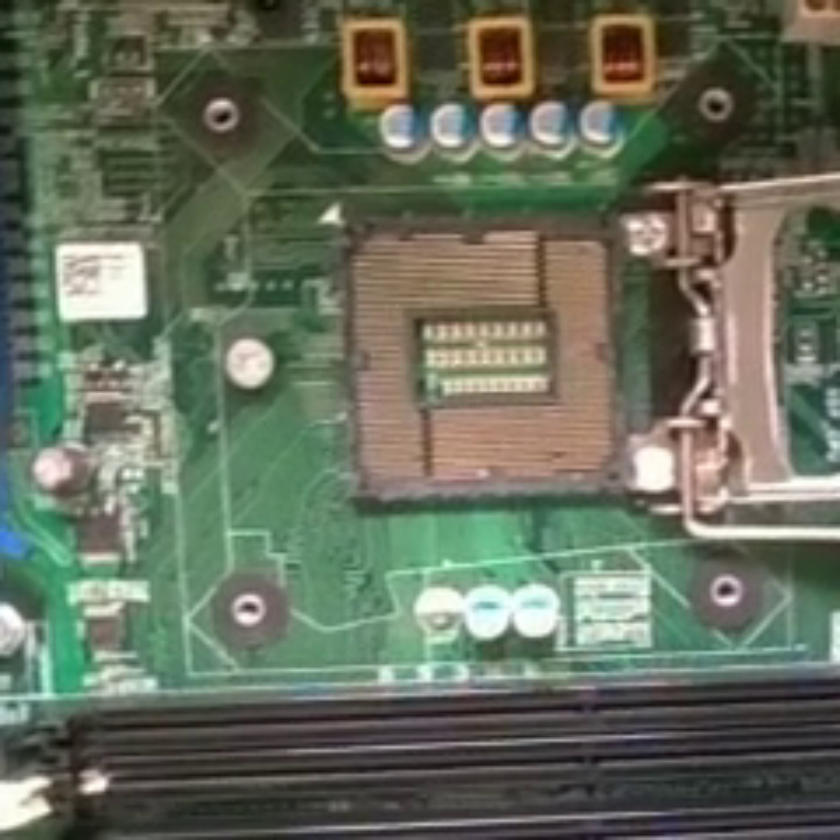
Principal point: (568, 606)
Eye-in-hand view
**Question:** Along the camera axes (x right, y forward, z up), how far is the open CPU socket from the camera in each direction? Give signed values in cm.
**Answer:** -1.4, 21.4, 3.8

